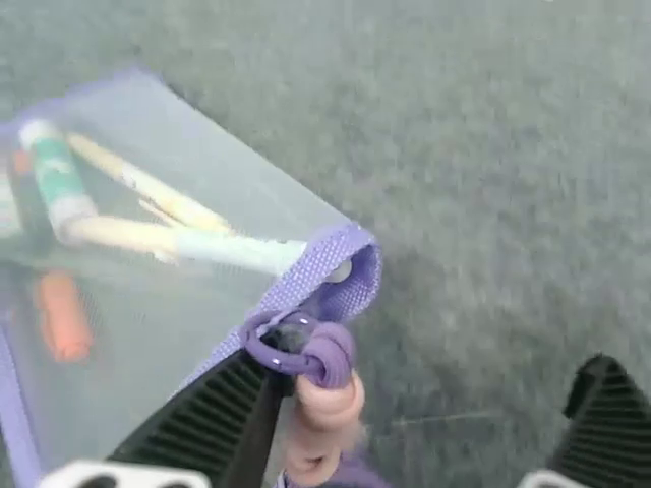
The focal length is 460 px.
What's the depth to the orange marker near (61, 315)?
181mm.

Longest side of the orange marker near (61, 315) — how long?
38mm.

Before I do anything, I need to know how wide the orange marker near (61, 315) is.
17mm.

